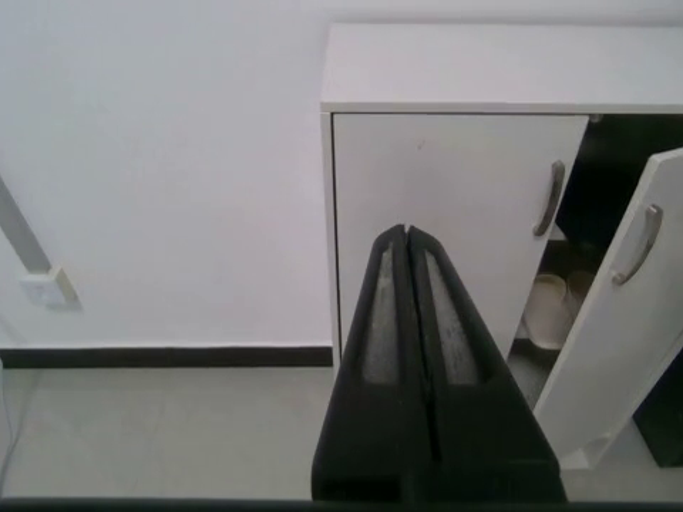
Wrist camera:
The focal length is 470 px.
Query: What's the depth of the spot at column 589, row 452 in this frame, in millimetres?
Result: 844
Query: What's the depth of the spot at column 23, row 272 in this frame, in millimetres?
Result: 861
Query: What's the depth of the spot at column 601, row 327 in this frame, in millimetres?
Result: 490
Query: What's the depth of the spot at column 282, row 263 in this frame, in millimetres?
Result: 853
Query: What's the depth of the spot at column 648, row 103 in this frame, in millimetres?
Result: 388
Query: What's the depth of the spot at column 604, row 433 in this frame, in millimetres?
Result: 749
